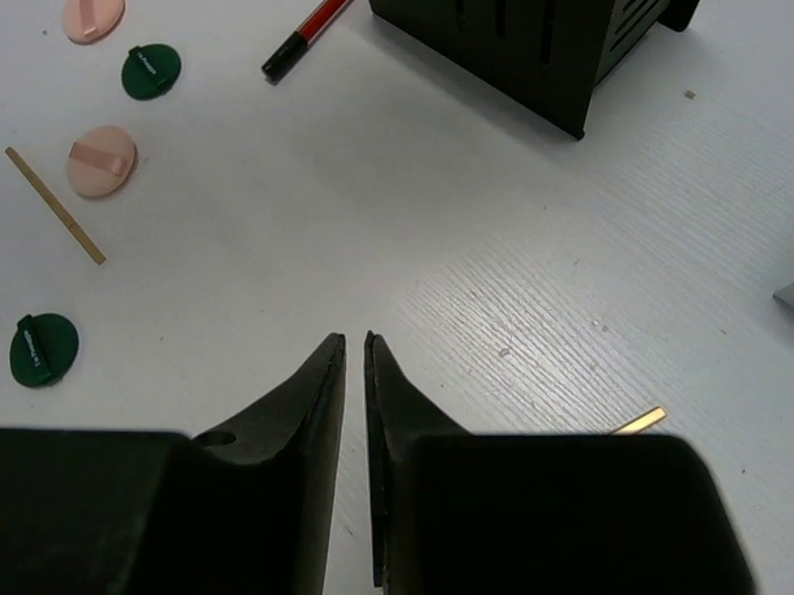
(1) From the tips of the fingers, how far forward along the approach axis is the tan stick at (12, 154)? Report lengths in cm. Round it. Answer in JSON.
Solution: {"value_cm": 27}
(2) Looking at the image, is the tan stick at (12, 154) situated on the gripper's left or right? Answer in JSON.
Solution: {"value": "left"}
